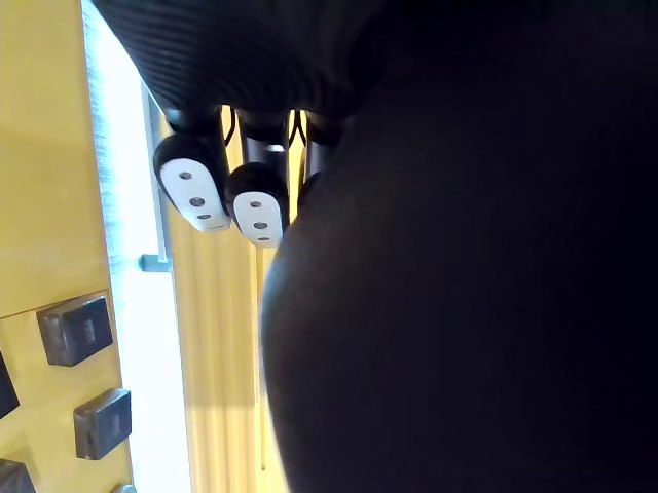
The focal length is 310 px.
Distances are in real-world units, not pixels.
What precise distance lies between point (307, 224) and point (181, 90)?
4.0 centimetres

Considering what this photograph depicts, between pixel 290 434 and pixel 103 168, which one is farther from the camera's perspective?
pixel 103 168

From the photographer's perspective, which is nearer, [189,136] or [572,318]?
[572,318]

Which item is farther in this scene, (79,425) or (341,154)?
(79,425)

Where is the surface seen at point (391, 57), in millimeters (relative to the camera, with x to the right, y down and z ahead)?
(10, -38, 60)

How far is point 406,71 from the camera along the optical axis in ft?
0.20

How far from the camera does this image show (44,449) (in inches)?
18.89

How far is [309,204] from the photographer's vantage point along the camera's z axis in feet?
0.24

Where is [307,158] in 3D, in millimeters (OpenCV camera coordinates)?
(-8, -28, 89)

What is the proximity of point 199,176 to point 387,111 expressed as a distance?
0.05 m

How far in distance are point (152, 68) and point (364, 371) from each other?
0.07m

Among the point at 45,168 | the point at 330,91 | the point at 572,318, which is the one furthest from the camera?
the point at 45,168

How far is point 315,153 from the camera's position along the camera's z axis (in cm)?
8.5

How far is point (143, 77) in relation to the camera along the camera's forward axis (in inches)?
2.64

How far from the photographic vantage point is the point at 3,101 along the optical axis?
1.367 ft

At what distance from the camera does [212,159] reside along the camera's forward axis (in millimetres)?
85

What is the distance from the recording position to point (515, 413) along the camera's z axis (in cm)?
4.8

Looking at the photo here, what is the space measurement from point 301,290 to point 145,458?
2.994 feet

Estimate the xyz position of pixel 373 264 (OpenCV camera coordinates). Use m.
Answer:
(0.008, 0.002, 0.068)

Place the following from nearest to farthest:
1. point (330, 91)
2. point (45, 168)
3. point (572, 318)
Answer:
point (572, 318) → point (330, 91) → point (45, 168)

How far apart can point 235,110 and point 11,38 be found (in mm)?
607

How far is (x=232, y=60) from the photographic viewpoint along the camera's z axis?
6.3cm

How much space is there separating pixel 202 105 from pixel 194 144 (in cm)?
1.2
